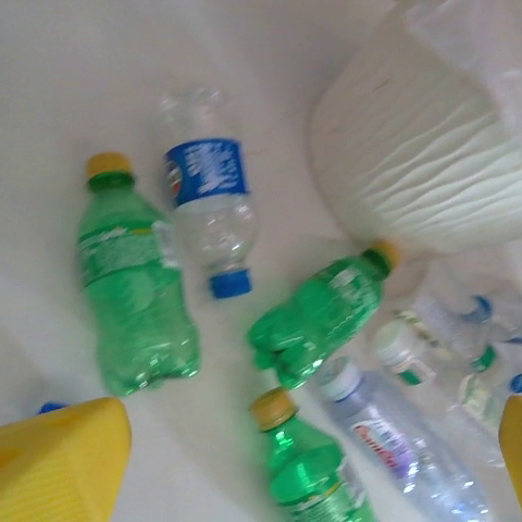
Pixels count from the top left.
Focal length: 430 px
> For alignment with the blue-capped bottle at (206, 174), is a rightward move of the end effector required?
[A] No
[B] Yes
[A] No
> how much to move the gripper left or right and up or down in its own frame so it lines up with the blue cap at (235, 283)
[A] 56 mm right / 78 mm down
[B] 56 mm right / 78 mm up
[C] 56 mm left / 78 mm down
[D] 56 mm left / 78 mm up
[C] 56 mm left / 78 mm down
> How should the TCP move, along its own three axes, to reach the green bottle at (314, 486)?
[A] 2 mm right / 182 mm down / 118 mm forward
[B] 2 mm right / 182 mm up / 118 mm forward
[A] 2 mm right / 182 mm down / 118 mm forward
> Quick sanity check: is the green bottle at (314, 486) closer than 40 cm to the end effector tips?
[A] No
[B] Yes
[B] Yes
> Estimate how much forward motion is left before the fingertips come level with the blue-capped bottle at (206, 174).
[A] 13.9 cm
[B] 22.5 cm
[B] 22.5 cm
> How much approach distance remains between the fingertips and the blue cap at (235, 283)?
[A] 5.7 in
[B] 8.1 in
[B] 8.1 in
